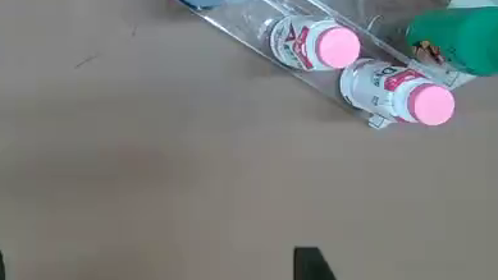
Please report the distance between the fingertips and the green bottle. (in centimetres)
39.8 centimetres
